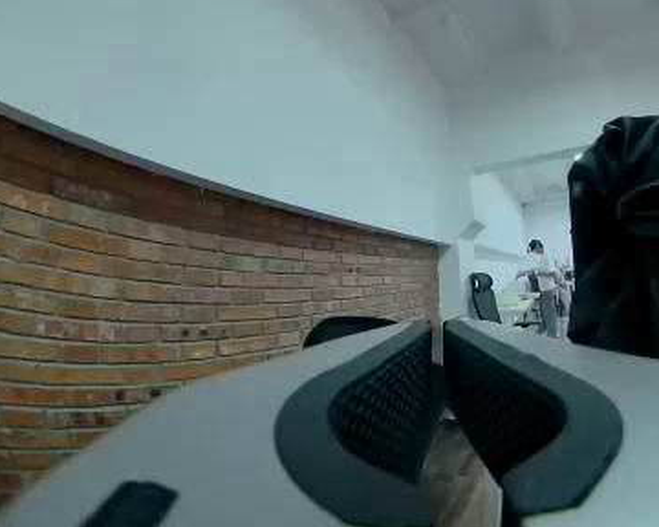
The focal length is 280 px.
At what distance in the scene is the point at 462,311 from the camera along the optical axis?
6.880 feet

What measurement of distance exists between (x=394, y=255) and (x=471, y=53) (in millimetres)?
1921

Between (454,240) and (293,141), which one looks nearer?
(293,141)

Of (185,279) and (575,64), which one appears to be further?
(575,64)

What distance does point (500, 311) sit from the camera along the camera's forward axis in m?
2.319

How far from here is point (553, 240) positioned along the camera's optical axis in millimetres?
3997

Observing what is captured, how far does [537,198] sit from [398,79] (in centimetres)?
420.2

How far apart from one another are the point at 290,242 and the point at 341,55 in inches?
38.51

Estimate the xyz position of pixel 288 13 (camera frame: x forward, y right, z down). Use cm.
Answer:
(94.7, -27.2, -104.6)

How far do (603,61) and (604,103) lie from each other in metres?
0.475

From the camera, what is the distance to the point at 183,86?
0.743 meters

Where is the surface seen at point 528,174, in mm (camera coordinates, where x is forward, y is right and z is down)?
(3541, 3184, -1350)

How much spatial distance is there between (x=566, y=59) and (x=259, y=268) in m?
2.950

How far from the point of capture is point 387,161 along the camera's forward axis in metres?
1.516

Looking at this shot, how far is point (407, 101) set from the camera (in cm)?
169.8

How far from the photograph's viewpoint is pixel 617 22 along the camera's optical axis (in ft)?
2.754

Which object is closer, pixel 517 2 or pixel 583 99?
pixel 517 2

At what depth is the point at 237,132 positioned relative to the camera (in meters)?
0.887

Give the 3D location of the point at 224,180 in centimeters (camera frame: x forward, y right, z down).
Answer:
(87.6, -34.0, -24.4)

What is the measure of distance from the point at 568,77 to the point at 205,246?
2.915 metres

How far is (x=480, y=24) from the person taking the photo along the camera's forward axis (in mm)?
1415
